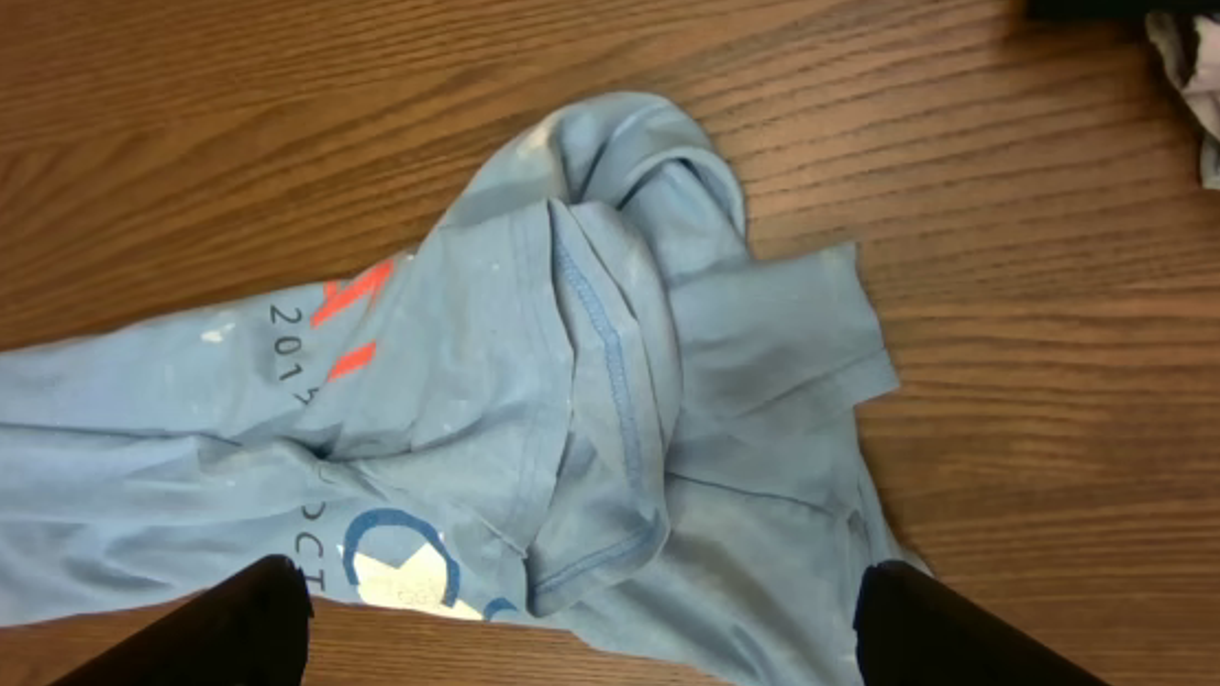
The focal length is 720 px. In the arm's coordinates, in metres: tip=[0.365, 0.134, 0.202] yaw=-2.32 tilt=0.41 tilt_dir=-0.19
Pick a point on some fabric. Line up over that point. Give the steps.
Fabric: at (522, 425)
Spot straight below the gripper: (692, 383)
Gap right in the image ≈ -0.069 m
Gap up in the image ≈ -0.019 m
Image right, in the arm's axes = (cos(yaw), sin(yaw)) = (cos(-2.32), sin(-2.32)) = (-0.681, -0.732)
Image up, in the arm's axes = (-sin(yaw), cos(yaw)) = (0.732, -0.681)
Move = gap right × image right + gap up × image up = -0.069 × (-0.681, -0.732) + (-0.019) × (0.732, -0.681) = (0.033, 0.063) m
Goal = tip + move = (0.365, 0.134) + (0.033, 0.063) = (0.398, 0.197) m
Length of the move = √(0.033² + 0.063²) = 0.071 m
Already lined up (within 0.02 m)? 0.071 ≥ 0.02, so no
